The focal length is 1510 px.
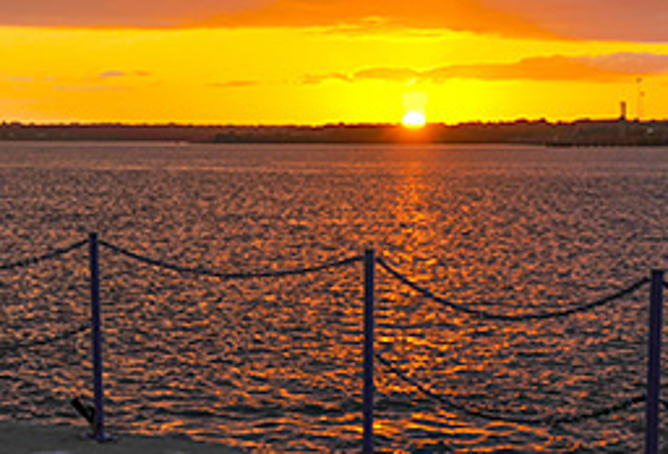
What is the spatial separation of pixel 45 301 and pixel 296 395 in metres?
18.0

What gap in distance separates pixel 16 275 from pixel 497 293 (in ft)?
48.4

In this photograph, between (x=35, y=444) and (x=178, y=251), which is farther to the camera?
(x=178, y=251)

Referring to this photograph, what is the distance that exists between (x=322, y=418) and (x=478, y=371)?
6.03 meters

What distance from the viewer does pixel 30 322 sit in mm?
34224

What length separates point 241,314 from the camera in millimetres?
33657

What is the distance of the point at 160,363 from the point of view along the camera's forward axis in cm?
2581

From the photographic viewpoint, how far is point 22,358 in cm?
2714

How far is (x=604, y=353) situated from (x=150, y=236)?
44.7 m

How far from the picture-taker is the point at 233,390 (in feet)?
75.4

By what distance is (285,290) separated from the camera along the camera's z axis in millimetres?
40417

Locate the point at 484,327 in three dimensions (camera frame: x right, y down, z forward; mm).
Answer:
(3170, 2155, 32785)

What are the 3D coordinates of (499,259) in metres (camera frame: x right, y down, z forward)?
(6.16, 1.26, 57.98)

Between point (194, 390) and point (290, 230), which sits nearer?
point (194, 390)

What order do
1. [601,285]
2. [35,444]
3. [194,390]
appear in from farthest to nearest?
1. [601,285]
2. [194,390]
3. [35,444]

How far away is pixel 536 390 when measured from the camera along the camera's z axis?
949 inches

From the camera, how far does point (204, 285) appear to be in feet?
135

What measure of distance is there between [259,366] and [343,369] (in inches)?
55.1

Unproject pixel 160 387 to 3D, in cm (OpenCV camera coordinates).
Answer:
(-267, 248, 2318)

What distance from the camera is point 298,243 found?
68.1 metres

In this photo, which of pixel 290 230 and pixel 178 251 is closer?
pixel 178 251

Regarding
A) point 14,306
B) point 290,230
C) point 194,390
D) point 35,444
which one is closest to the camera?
point 35,444

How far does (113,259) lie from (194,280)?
1089 centimetres
